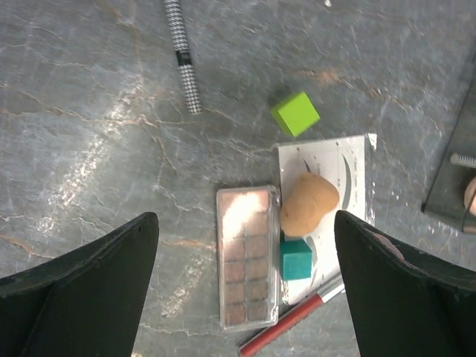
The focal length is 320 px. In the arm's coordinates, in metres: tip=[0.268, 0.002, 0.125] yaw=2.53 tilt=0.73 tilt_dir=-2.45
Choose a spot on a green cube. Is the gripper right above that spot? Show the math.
Green cube: pixel (295, 114)
Spot straight below the gripper: (212, 177)
Offset right in the picture ≈ 0.060 m
Offset up in the picture ≈ 0.050 m
Picture right, in the arm's axes = (cos(yaw), sin(yaw)) = (cos(2.53), sin(2.53)) = (-0.819, 0.574)
Picture up, in the arm's axes = (-sin(yaw), cos(yaw)) = (-0.574, -0.819)
Move = offset right · picture right + offset up · picture up = 0.060 · (-0.819, 0.574) + 0.050 · (-0.574, -0.819) = (-0.078, -0.007) m
New position = tip + move = (0.268, 0.002) + (-0.078, -0.007) = (0.190, -0.005) m
Length of the move = √((-0.078)² + (-0.007)²) = 0.078 m
Lined up (within 0.02 m)? 0.078 ≥ 0.02, so no
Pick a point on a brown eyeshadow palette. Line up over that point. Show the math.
Brown eyeshadow palette: pixel (247, 204)
Spot straight below the gripper: (212, 177)
Offset right in the picture ≈ 0.028 m
Offset up in the picture ≈ -0.023 m
Picture right, in the arm's axes = (cos(yaw), sin(yaw)) = (cos(2.53), sin(2.53)) = (-0.819, 0.574)
Picture up, in the arm's axes = (-sin(yaw), cos(yaw)) = (-0.574, -0.819)
Move = offset right · picture right + offset up · picture up = 0.028 · (-0.819, 0.574) + (-0.023) · (-0.574, -0.819) = (-0.010, 0.035) m
New position = tip + move = (0.268, 0.002) + (-0.010, 0.035) = (0.258, 0.037) m
Length of the move = √((-0.010)² + 0.035²) = 0.036 m
Lined up to begin with (within 0.02 m)? 0.036 ≥ 0.02, so no
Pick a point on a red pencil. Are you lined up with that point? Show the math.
Red pencil: pixel (332, 286)
Spot straight below the gripper: (212, 177)
Offset right in the picture ≈ 0.110 m
Offset up in the picture ≈ -0.108 m
Picture right, in the arm's axes = (cos(yaw), sin(yaw)) = (cos(2.53), sin(2.53)) = (-0.819, 0.574)
Picture up, in the arm's axes = (-sin(yaw), cos(yaw)) = (-0.574, -0.819)
Move = offset right · picture right + offset up · picture up = 0.110 · (-0.819, 0.574) + (-0.108) · (-0.574, -0.819) = (-0.028, 0.152) m
New position = tip + move = (0.268, 0.002) + (-0.028, 0.152) = (0.240, 0.154) m
Length of the move = √((-0.028)² + 0.152²) = 0.155 m
Lined up (within 0.02 m)? 0.155 ≥ 0.02, so no
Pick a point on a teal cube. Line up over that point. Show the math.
Teal cube: pixel (295, 252)
Spot straight below the gripper: (212, 177)
Offset right in the picture ≈ 0.064 m
Offset up in the picture ≈ -0.062 m
Picture right, in the arm's axes = (cos(yaw), sin(yaw)) = (cos(2.53), sin(2.53)) = (-0.819, 0.574)
Picture up, in the arm's axes = (-sin(yaw), cos(yaw)) = (-0.574, -0.819)
Move = offset right · picture right + offset up · picture up = 0.064 · (-0.819, 0.574) + (-0.062) · (-0.574, -0.819) = (-0.017, 0.088) m
New position = tip + move = (0.268, 0.002) + (-0.017, 0.088) = (0.251, 0.090) m
Length of the move = √((-0.017)² + 0.088²) = 0.090 m
Lined up to begin with (within 0.02 m)? 0.090 ≥ 0.02, so no
